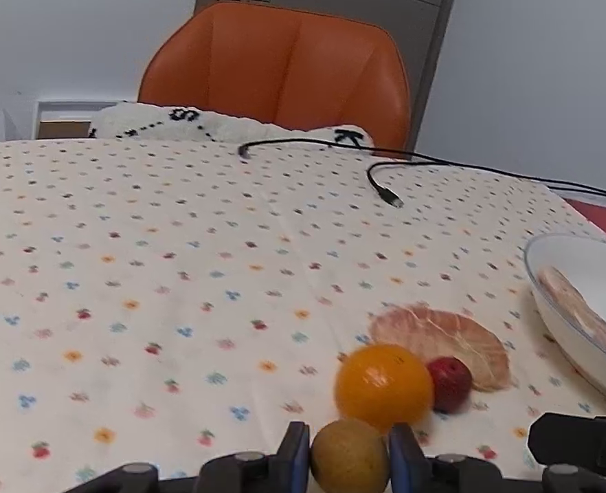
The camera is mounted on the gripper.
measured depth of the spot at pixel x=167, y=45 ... 85 cm.
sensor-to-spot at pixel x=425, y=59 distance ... 178 cm.
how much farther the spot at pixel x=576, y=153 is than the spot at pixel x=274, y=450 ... 96 cm.
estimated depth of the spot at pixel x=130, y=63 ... 154 cm.
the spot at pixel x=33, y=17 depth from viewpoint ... 137 cm.
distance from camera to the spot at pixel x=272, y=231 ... 35 cm.
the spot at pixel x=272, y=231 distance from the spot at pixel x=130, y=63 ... 144 cm.
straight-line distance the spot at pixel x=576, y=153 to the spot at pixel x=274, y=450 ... 122 cm.
